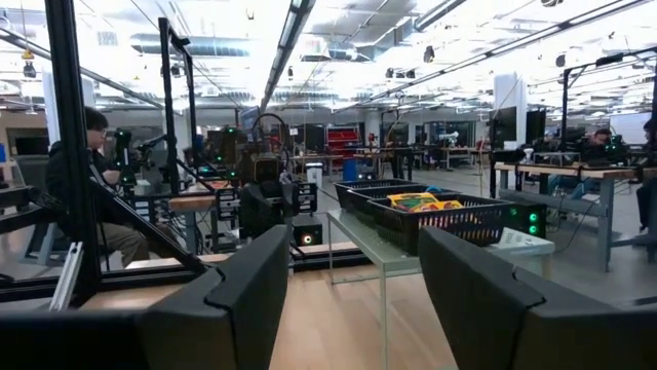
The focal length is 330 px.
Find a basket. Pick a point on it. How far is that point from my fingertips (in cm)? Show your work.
Where the fingertips would meet: at (359, 240), depth ≈ 10.9 cm
Basket: at (473, 221), depth ≈ 39.7 cm
Ahead = object depth - fingertip depth = 39.7 - 10.9 = 28.8 cm
Right of the fingertips ≈ 16.4 cm
Down from the fingertips ≈ 2.7 cm
Distance = √(ahead² + right² + down²) = √(28.8² + 16.4² + 2.7²) = 33.3 cm
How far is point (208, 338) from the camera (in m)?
0.049
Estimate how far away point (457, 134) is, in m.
5.161
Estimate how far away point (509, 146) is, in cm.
399.5
